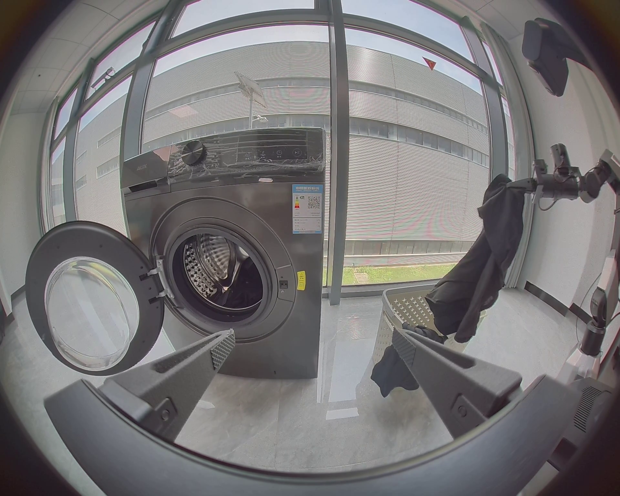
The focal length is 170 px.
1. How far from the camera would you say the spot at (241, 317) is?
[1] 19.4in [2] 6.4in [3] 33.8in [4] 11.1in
1
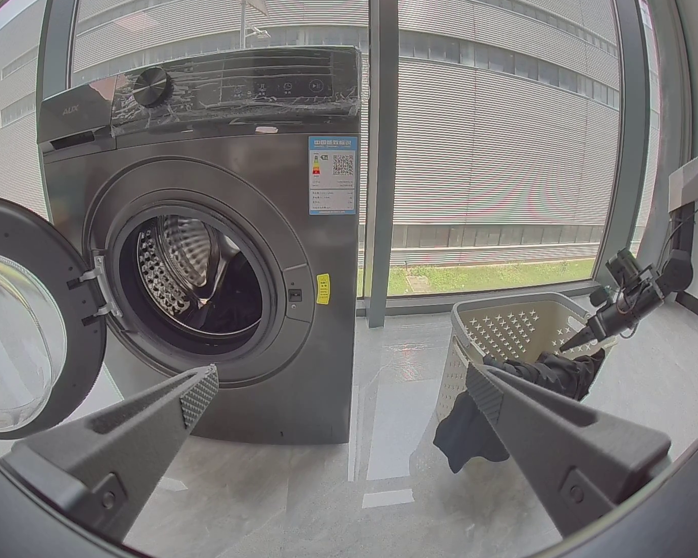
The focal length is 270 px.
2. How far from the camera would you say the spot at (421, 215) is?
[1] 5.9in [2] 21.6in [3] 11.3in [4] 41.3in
4
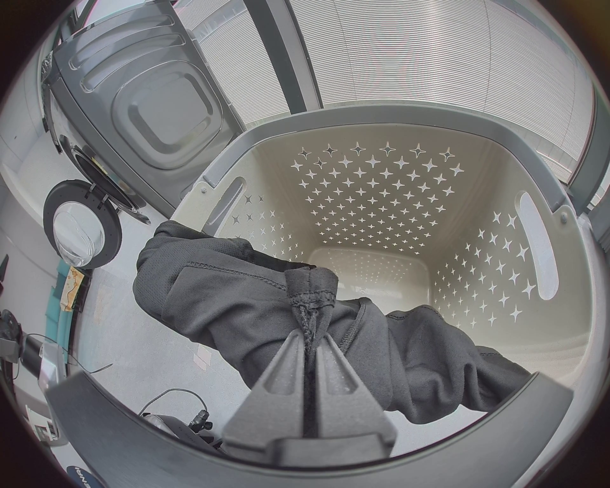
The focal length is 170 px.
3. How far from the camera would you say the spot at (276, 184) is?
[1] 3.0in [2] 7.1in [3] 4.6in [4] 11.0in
4
